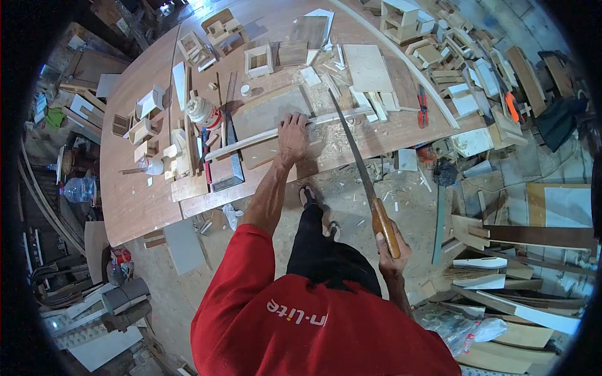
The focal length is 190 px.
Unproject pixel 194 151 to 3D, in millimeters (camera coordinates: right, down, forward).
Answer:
(-400, -146, 565)

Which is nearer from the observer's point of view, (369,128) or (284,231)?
(369,128)

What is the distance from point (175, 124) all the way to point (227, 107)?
262 millimetres

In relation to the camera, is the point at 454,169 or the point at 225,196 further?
the point at 454,169

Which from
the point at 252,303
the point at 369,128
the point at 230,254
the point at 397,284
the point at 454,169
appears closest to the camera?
the point at 252,303

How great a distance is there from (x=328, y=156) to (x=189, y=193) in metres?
0.487

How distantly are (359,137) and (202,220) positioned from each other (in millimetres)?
1360

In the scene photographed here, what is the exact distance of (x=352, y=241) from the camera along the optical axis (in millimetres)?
1287

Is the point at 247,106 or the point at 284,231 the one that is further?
the point at 284,231

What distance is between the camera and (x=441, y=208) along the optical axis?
49.07 inches

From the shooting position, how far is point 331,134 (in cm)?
54.8

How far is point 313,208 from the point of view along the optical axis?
45.05 inches

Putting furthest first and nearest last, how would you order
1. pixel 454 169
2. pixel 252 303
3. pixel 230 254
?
pixel 454 169
pixel 230 254
pixel 252 303

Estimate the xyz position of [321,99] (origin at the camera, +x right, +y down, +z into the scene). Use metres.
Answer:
(0.031, -0.296, 0.548)

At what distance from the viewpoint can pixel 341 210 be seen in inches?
51.22

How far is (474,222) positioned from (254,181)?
140.4 centimetres

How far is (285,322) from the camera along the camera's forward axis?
19.7cm

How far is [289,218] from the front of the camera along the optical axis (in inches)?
51.80

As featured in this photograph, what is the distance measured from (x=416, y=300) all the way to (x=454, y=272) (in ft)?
1.362

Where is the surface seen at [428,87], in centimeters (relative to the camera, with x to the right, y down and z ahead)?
(42.0, -38.5, 51.7)

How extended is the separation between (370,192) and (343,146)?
0.605ft

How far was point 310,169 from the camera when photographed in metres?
0.553

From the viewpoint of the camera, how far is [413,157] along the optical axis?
1198mm
